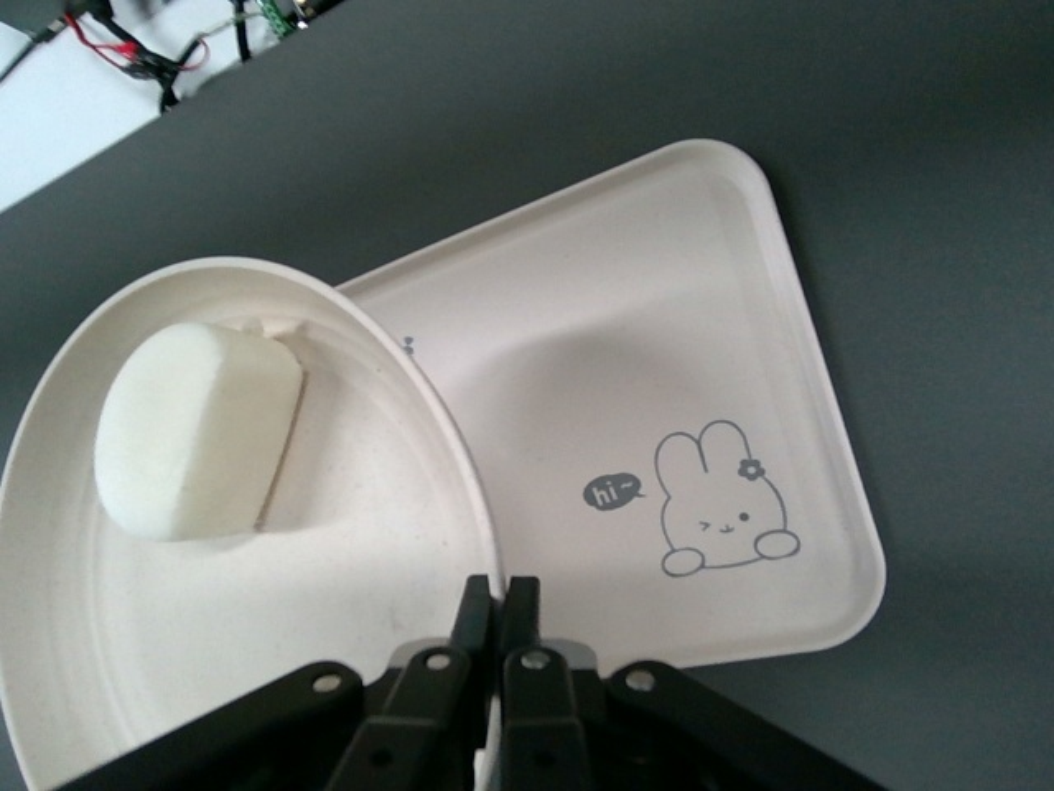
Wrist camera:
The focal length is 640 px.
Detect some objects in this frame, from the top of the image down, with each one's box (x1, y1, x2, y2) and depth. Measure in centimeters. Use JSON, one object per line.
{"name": "rectangular white tray", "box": [341, 142, 884, 672], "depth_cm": 29.6}
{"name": "white sponge", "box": [94, 323, 303, 541], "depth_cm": 17.9}

